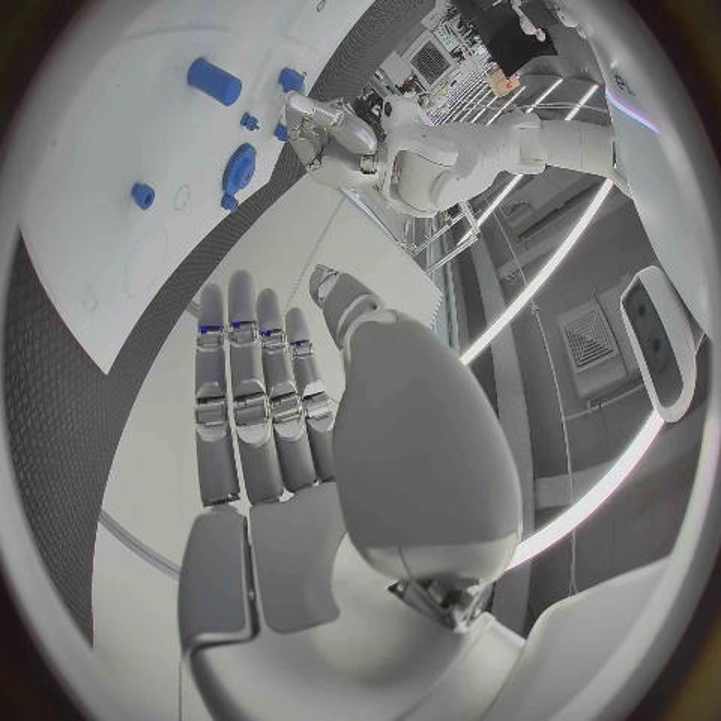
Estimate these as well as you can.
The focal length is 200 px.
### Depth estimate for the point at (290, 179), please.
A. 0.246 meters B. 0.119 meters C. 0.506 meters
C

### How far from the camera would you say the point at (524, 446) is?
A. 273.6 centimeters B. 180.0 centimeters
B

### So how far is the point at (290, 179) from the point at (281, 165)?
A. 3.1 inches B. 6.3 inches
B

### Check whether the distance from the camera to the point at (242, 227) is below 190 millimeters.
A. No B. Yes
A

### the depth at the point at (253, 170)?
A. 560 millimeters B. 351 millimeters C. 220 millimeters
C

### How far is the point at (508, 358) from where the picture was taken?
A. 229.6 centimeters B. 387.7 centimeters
A

